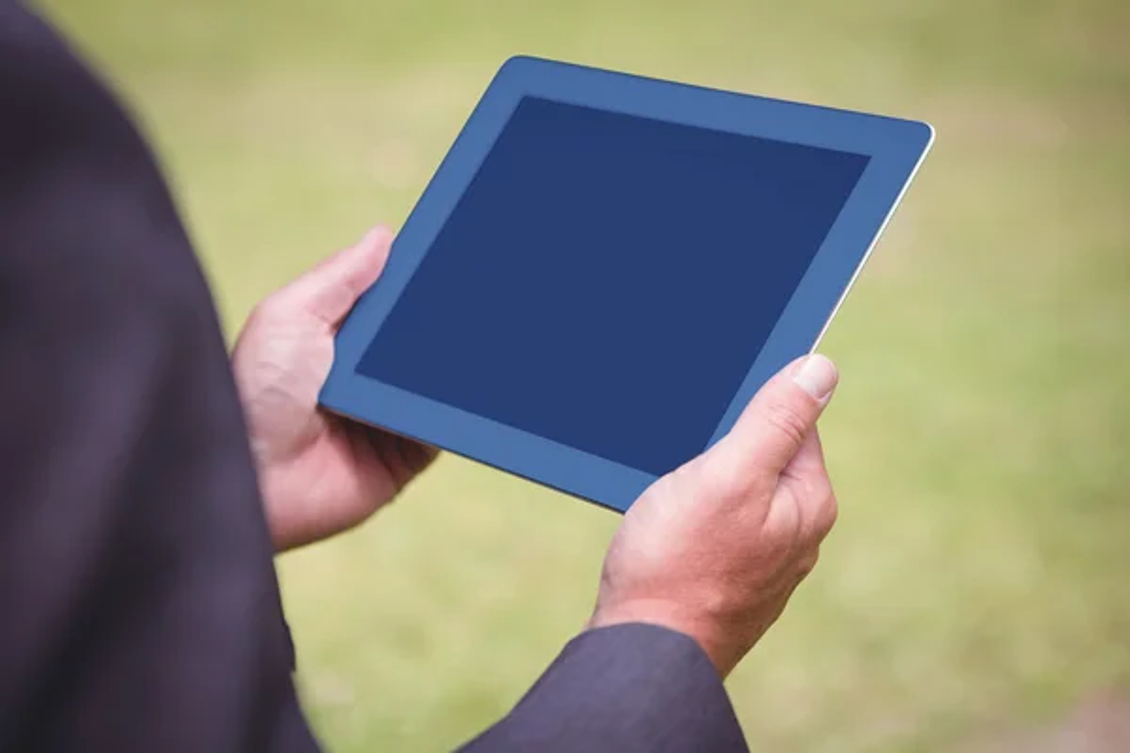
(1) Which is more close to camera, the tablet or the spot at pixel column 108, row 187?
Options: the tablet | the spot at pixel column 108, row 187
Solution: the spot at pixel column 108, row 187
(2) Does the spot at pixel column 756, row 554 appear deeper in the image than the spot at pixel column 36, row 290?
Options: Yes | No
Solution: Yes
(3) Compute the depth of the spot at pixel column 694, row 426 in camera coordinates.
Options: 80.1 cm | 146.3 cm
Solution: 80.1 cm
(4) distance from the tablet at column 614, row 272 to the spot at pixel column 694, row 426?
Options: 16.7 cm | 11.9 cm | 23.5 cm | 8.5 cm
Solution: 8.5 cm
